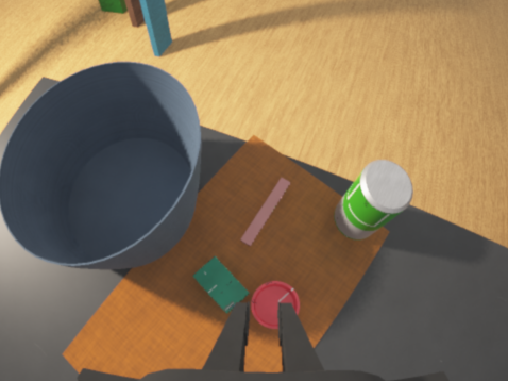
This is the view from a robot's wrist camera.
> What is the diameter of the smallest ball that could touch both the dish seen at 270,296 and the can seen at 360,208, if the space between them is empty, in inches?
4.2
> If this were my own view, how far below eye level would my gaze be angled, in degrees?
67
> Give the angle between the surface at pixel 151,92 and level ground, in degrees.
82
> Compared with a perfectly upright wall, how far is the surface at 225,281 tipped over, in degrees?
90
